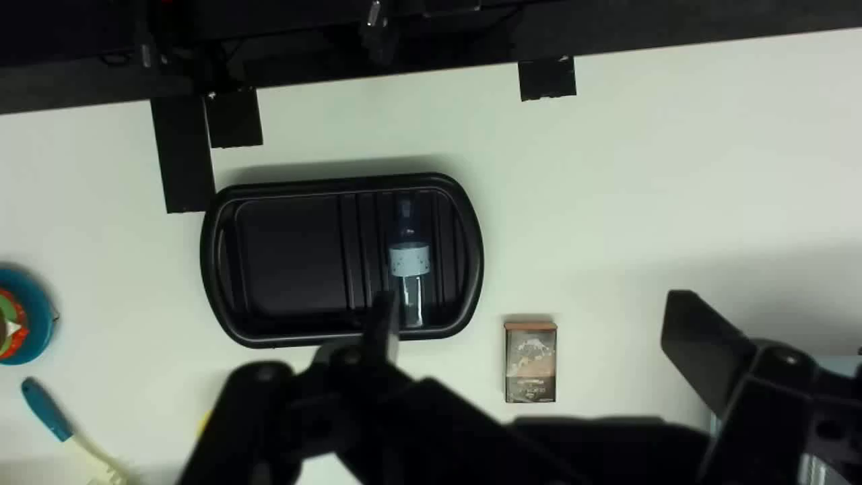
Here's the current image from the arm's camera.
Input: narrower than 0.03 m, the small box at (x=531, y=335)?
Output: no
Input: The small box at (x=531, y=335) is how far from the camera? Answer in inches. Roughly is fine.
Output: about 18 in
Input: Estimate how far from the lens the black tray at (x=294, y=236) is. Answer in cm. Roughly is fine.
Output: about 47 cm
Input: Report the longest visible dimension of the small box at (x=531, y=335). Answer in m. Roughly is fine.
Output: about 0.08 m
